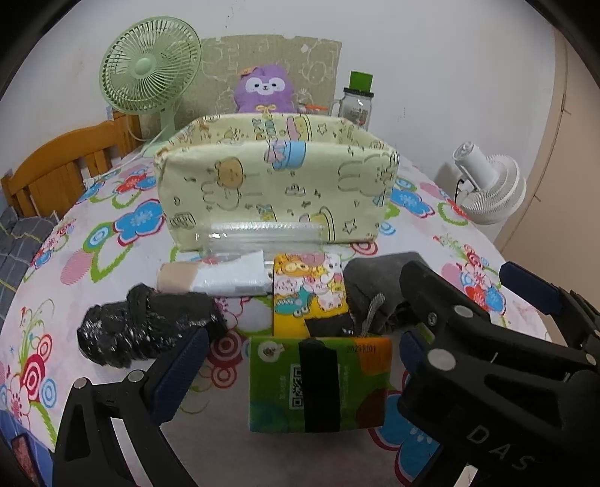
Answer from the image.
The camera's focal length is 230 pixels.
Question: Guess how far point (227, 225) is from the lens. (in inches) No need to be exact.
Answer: ~7 in.

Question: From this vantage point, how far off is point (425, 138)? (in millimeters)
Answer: ~611 mm.

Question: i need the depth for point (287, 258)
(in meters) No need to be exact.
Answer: ~0.17 m.

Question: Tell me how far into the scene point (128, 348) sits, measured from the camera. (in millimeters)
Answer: ~106 mm.

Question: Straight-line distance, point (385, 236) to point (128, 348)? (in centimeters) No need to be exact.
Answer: ~25 cm.

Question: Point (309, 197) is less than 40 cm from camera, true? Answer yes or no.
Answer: Yes.

